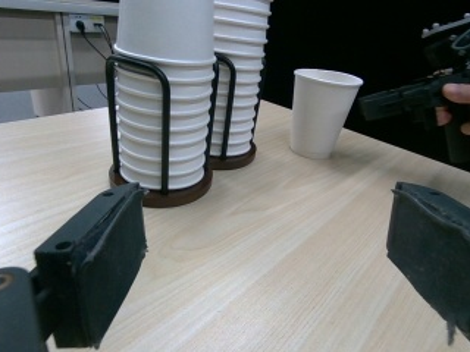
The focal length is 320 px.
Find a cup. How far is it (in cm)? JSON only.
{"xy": [325, 88], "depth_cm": 38.3}
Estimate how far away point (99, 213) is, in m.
0.077
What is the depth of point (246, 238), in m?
0.279
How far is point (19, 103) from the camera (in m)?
1.657
